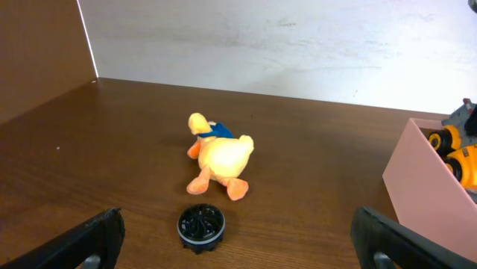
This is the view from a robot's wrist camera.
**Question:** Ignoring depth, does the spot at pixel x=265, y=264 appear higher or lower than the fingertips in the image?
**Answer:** Lower

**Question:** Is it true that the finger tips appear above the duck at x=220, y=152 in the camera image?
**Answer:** No

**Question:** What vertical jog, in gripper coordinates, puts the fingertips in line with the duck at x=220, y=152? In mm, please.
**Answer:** Down by 90 millimeters

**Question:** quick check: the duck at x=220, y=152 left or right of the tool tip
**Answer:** Left

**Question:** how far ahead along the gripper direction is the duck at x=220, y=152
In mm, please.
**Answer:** Roughly 209 millimeters

